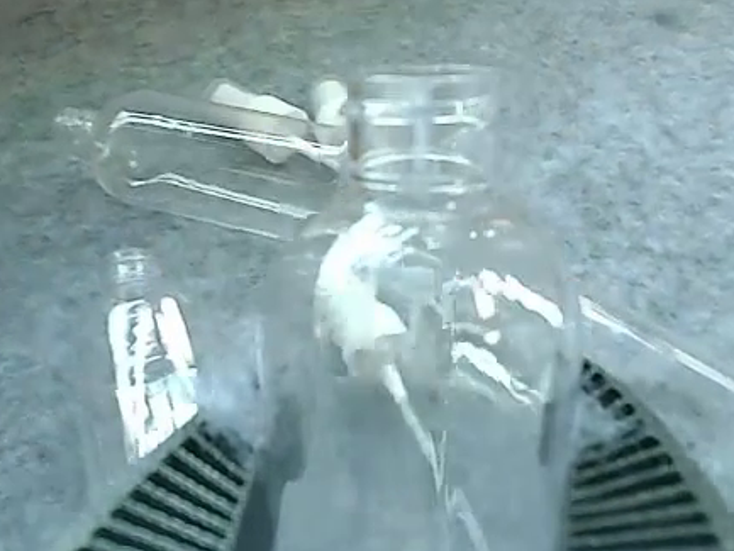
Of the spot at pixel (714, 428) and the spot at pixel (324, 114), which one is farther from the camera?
The spot at pixel (324, 114)
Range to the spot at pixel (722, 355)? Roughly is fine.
242 millimeters
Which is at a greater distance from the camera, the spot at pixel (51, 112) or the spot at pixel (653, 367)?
The spot at pixel (51, 112)
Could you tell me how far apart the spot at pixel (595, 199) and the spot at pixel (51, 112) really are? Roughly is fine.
220 millimeters
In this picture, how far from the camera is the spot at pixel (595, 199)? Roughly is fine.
288 millimeters
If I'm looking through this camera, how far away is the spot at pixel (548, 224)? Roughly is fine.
278 millimeters
